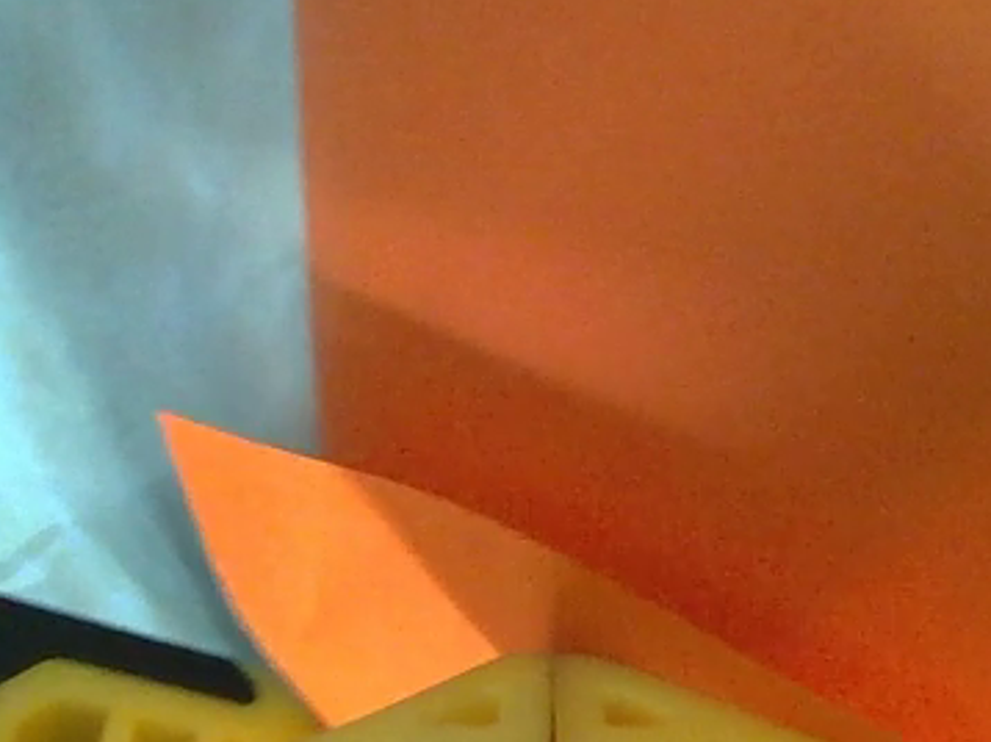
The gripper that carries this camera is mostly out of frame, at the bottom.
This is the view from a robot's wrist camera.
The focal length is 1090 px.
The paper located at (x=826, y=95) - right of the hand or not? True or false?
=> True.
